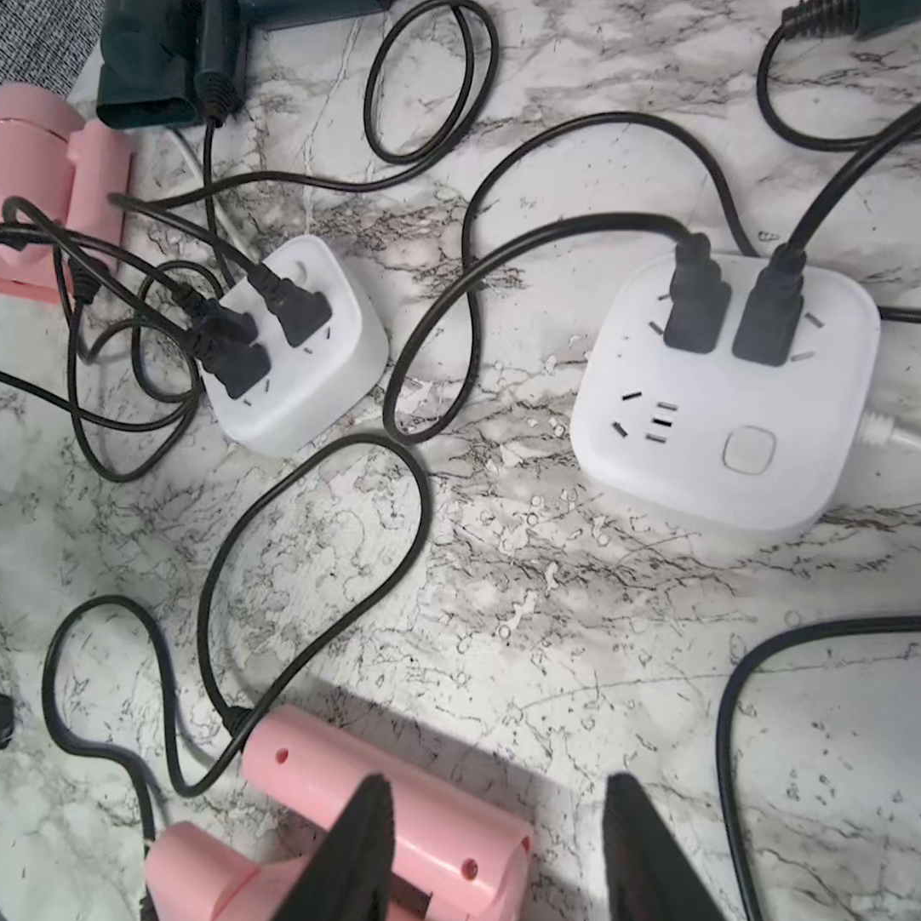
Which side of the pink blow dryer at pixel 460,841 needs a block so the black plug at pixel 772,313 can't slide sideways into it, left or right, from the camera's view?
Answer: right
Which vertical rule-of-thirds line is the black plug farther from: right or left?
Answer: left
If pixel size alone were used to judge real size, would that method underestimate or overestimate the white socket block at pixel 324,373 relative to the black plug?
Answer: underestimate
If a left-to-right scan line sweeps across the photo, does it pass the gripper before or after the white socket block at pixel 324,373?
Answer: after
